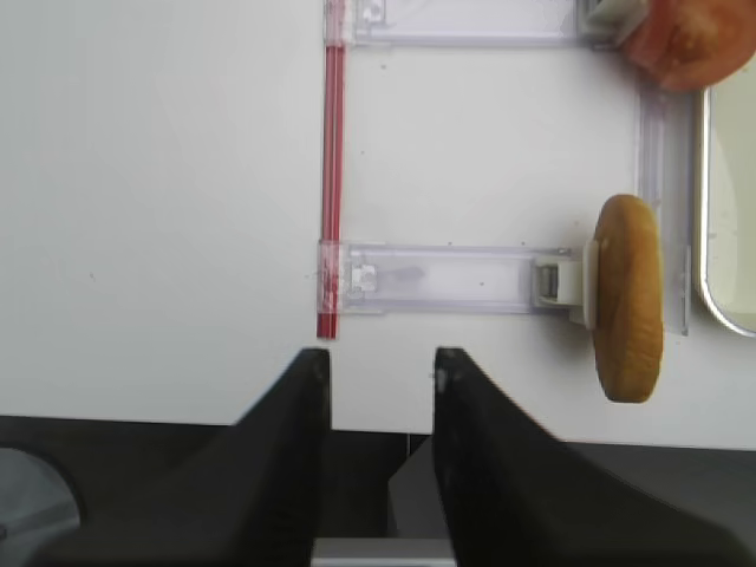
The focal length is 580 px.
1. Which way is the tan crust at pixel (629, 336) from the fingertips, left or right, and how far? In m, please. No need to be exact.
Right: 0.09 m.
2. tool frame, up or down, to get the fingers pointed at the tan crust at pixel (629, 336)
Down.
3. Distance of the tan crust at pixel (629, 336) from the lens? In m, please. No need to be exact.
Roughly 0.22 m.
